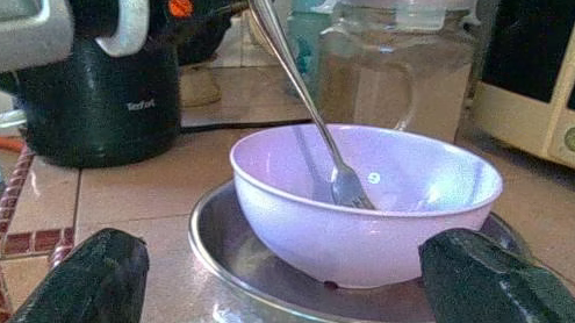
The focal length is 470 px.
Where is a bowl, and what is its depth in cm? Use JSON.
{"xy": [429, 186], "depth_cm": 28.3}
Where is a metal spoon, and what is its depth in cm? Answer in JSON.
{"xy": [349, 194], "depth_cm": 29.9}
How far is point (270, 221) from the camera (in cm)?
23.0
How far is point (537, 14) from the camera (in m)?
0.385
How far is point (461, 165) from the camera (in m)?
0.267
